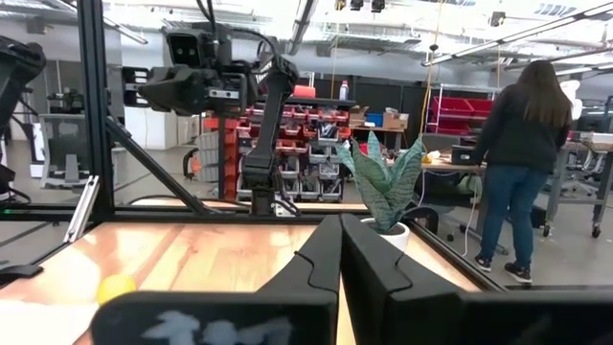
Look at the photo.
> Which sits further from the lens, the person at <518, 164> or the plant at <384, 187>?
the person
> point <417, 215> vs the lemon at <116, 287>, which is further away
point <417, 215>
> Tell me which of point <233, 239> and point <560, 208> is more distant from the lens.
point <560, 208>
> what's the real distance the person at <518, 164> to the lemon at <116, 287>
~2.29m
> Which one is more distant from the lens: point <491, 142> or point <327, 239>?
point <491, 142>
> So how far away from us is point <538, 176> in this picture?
~2.02m
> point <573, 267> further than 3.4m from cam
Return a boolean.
false
